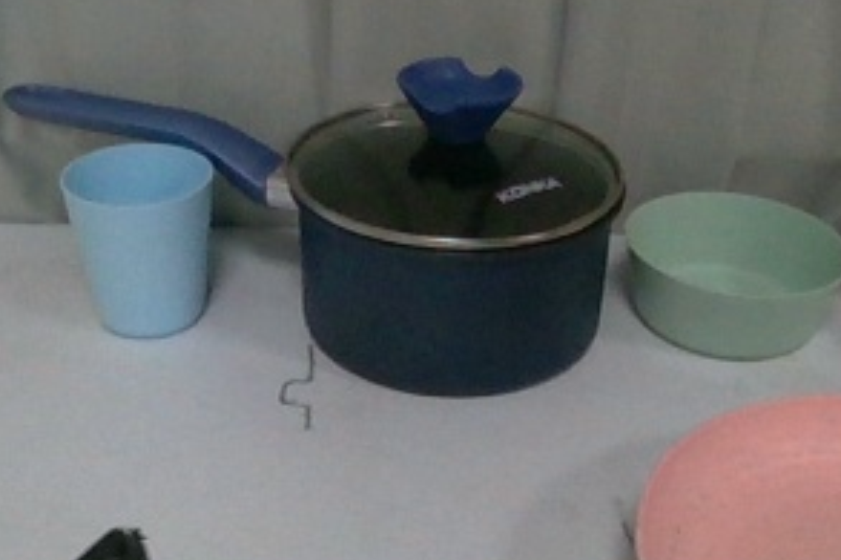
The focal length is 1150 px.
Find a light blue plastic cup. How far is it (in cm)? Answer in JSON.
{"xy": [150, 222], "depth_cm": 55.2}
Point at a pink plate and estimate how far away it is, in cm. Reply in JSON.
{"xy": [776, 512], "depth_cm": 47.5}
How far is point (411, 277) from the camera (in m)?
0.518
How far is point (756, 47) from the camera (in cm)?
62.1
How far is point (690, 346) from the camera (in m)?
0.599
